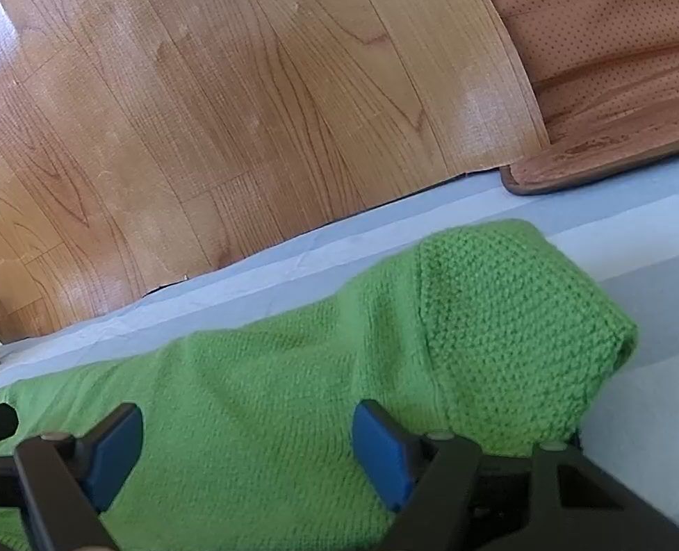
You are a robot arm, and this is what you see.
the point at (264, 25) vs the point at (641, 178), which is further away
point at (264, 25)

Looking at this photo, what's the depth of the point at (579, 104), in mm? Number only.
343

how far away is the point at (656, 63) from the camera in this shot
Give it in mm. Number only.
295

